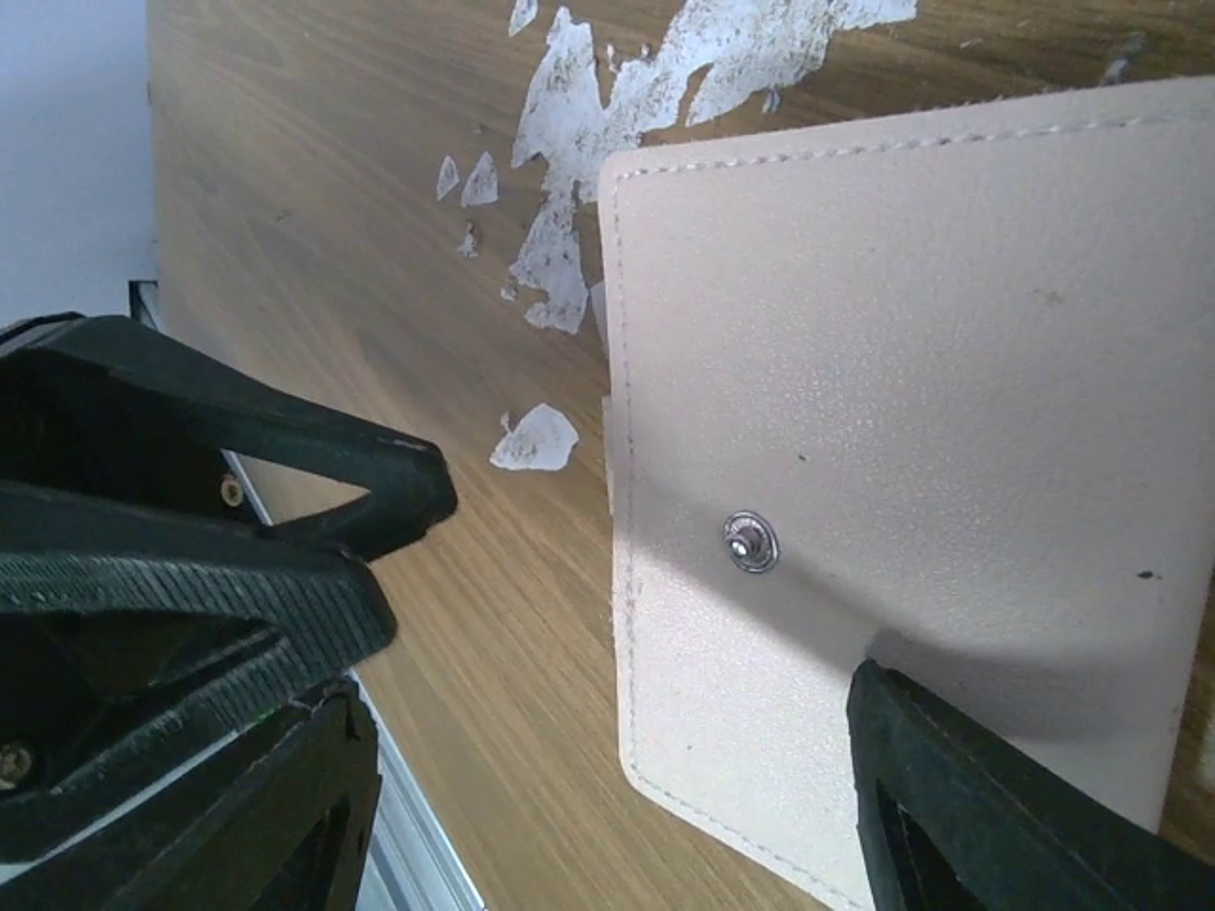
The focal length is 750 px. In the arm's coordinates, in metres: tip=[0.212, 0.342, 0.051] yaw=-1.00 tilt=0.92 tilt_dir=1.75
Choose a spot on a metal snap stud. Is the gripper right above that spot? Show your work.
Metal snap stud: pixel (748, 536)
Where the gripper would land: (738, 662)
Gap right in the picture: about 0.003 m
Gap up in the picture: about 0.019 m
Picture right, in the arm's axes = (cos(yaw), sin(yaw)) = (cos(-1.00), sin(-1.00)) = (0.540, -0.841)
Picture up, in the arm's axes = (-sin(yaw), cos(yaw)) = (0.841, 0.540)
Move = gap right * picture right + gap up * picture up = 0.003 * (0.540, -0.841) + 0.019 * (0.841, 0.540) = (0.018, 0.008) m
Target = tip + move = (0.212, 0.342) + (0.018, 0.008) = (0.230, 0.350) m
Distance to move = sqrt(0.018^2 + 0.008^2) = 0.01970 m
Lined up (within 0.02 m)? 0.01970 < 0.02, so yes
